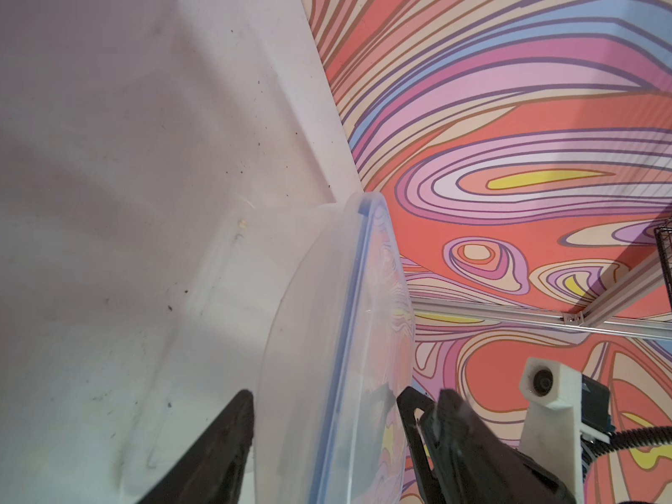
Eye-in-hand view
What is the distance between the camera and the point at <374, 53> (cm)?
Answer: 28.7 cm
Estimate the camera's range to the point at <449, 92>. [cm]
Answer: 30.6 cm
What's the camera depth reading for the point at <130, 340> (cm)?
Answer: 11.6 cm
